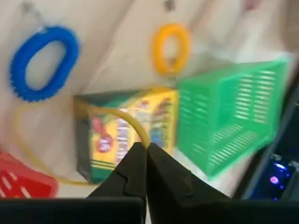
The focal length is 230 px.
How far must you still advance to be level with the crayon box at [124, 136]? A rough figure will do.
8cm
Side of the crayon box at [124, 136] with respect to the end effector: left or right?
left
